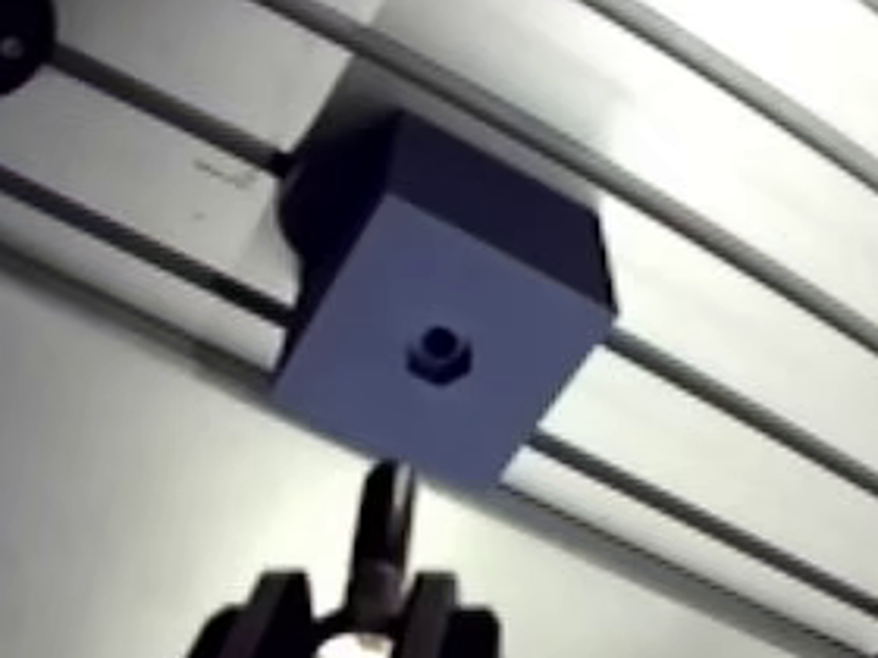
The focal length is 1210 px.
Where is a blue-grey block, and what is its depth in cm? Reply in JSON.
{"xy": [459, 296], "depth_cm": 32.7}
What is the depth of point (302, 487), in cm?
43.6
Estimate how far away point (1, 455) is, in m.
0.416
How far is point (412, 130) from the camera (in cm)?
35.3
